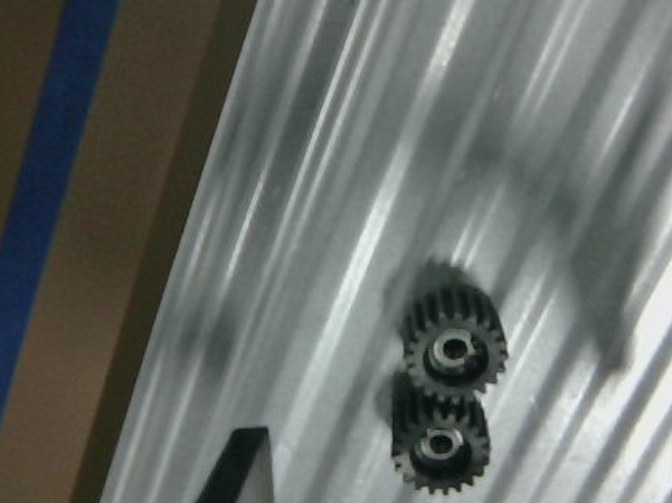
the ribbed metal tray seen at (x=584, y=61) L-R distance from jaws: right 0.021m
